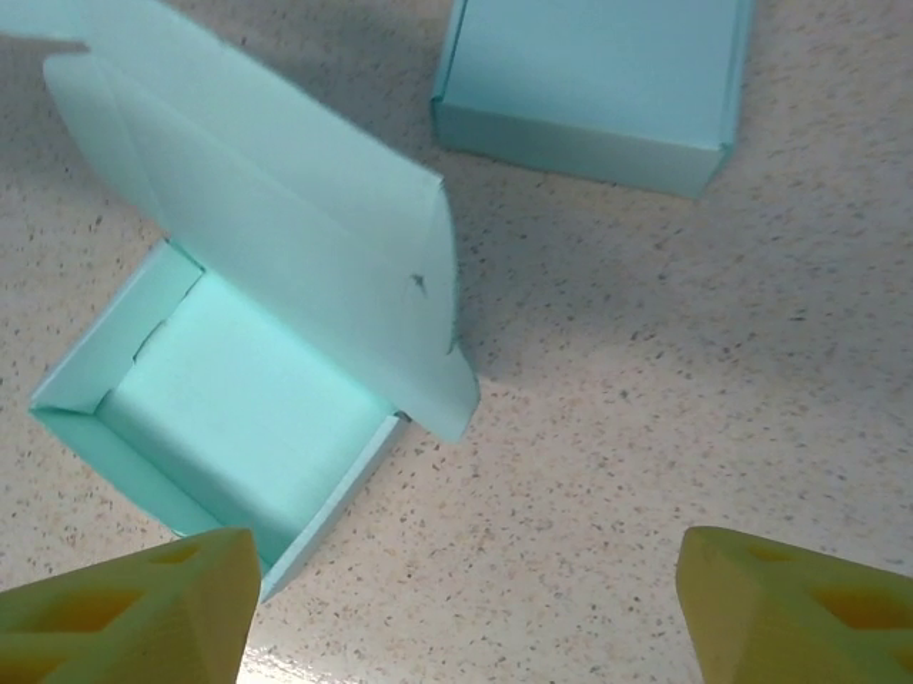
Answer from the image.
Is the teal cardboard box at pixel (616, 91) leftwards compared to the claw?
No
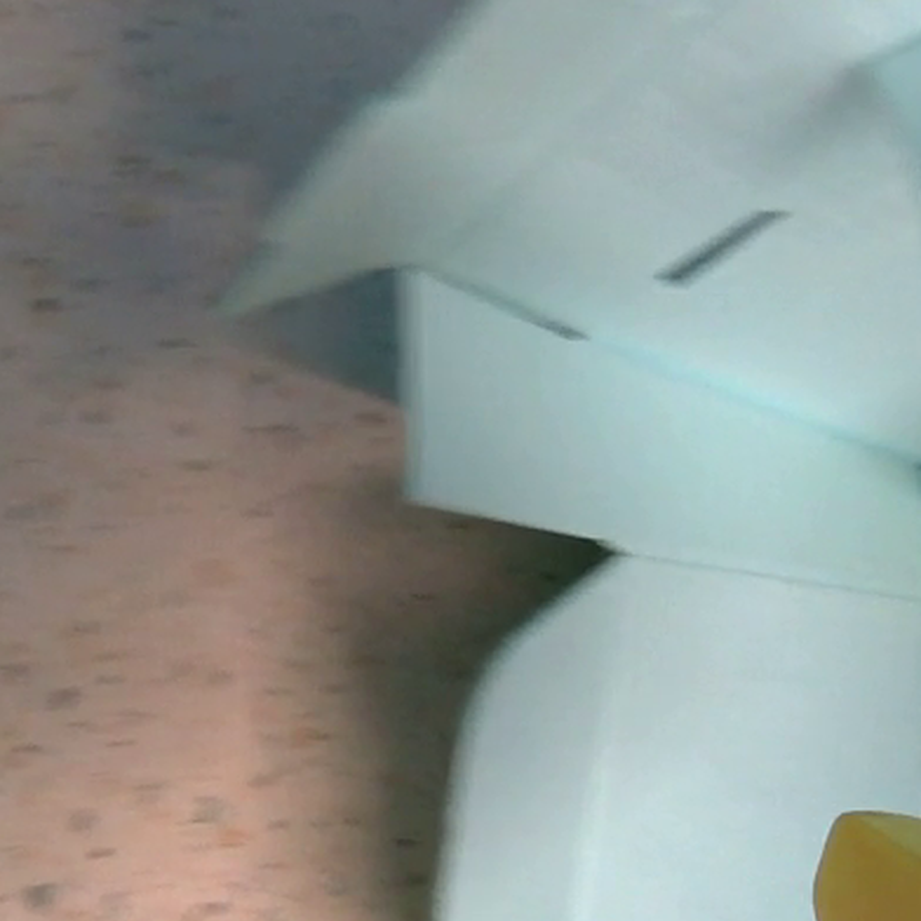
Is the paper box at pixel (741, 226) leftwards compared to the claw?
No
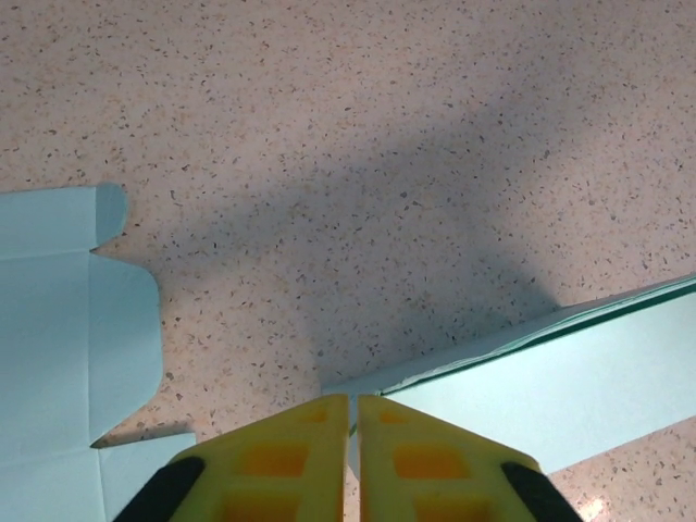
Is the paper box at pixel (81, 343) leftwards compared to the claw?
Yes
